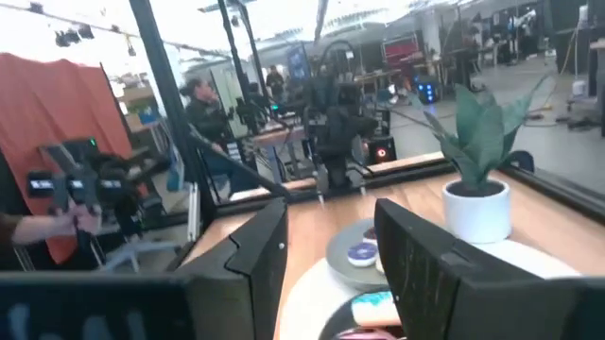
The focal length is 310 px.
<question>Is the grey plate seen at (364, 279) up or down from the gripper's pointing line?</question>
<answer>Move the gripper down.</answer>
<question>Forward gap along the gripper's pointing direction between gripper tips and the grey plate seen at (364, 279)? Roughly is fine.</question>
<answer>Close to 0.27m.</answer>
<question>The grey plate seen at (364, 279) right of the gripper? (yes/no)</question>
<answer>Yes</answer>
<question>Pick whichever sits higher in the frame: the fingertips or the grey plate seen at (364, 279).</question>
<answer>In the frame, the fingertips appear higher than the grey plate seen at (364, 279).</answer>
